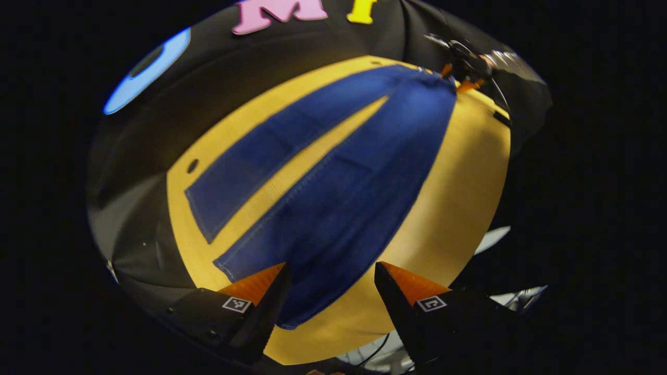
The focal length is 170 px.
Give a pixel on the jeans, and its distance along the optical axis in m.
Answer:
(359, 177), 0.245 m

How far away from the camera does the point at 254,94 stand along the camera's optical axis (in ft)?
1.45

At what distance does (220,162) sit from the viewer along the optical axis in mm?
306

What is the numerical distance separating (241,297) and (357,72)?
26.14 inches

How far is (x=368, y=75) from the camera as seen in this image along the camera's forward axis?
1.333 ft

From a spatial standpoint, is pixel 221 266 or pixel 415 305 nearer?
pixel 415 305

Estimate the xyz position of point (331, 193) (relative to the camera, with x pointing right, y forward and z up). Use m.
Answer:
(-0.003, 0.239, -0.004)

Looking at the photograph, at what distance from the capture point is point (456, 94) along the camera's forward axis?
339 millimetres

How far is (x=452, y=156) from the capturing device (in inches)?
9.60

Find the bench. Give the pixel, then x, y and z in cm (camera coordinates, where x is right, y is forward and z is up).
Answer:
(458,198), at (19.7, 21.0, -1.4)

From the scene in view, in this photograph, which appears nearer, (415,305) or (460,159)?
(415,305)

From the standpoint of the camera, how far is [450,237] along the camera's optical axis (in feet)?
0.61

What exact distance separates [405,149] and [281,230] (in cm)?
24.8

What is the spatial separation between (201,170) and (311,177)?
293 mm

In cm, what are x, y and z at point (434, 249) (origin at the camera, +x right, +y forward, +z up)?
(13.8, 18.4, -9.1)

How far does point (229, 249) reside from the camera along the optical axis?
21.3cm

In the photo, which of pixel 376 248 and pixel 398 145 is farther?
pixel 398 145

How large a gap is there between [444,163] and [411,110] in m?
0.17

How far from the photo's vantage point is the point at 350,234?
8.06 inches
